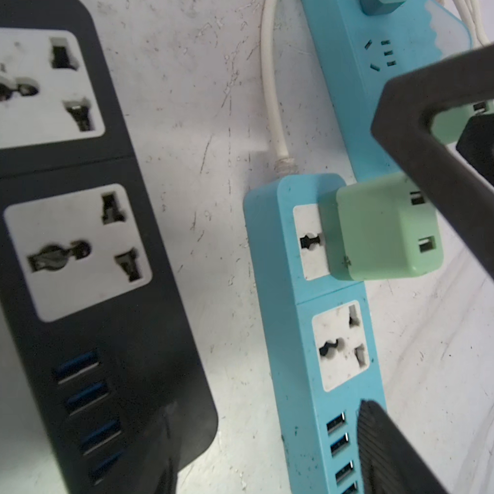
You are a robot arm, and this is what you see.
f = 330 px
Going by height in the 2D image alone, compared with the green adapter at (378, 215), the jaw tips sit lower.
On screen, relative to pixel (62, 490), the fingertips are higher.
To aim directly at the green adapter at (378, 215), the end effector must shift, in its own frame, up.
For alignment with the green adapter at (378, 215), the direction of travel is right.
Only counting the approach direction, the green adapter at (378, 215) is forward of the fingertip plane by 6.4 centimeters.
